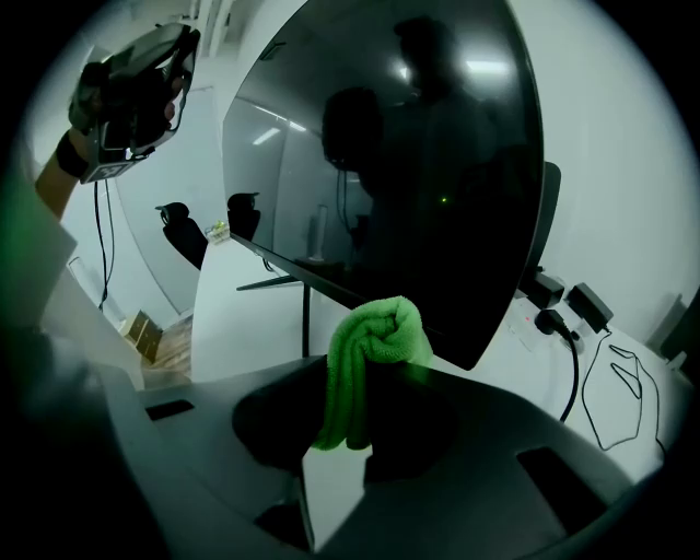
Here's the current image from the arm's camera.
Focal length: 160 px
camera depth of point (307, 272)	6.9in
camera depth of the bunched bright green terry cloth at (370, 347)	3.6in
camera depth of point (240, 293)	14.7in
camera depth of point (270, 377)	2.4in
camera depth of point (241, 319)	11.6in
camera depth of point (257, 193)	8.6in
